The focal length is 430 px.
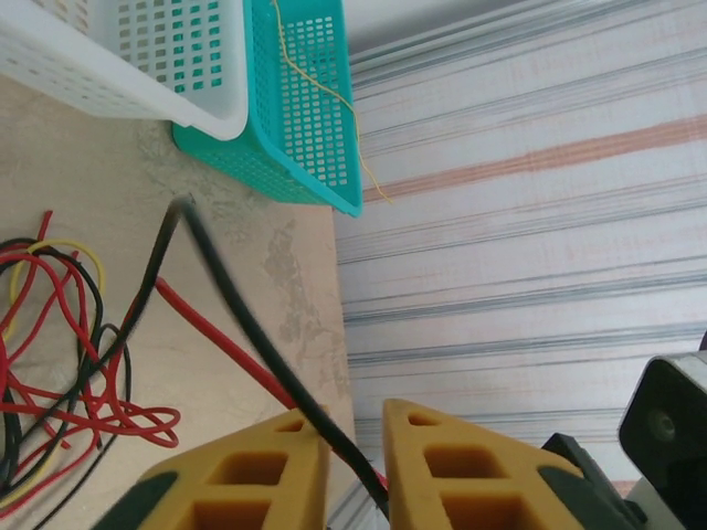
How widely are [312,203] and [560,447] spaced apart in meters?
0.405

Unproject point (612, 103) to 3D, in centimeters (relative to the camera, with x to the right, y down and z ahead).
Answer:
(42.3, -25.5, 68.4)

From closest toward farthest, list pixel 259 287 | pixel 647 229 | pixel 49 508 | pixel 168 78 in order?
pixel 49 508
pixel 168 78
pixel 259 287
pixel 647 229

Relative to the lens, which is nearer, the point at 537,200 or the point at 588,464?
the point at 588,464

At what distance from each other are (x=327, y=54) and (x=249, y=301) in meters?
0.361

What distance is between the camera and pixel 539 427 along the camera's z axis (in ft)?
2.214

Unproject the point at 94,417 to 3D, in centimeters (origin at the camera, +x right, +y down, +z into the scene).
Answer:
(-15.7, 9.6, 26.2)

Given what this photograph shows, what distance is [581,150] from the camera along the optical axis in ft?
2.276

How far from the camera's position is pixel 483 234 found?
733mm

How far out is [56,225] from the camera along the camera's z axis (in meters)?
0.273

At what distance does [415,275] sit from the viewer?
2.506 ft

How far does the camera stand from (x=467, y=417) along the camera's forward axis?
28.00 inches

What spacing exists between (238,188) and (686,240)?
0.648m

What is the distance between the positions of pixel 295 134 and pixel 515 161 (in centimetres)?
38.3

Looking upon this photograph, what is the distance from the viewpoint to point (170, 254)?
14.41 inches

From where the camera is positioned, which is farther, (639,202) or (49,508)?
(639,202)

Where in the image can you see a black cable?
[221, 288]

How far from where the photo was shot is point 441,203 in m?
0.762
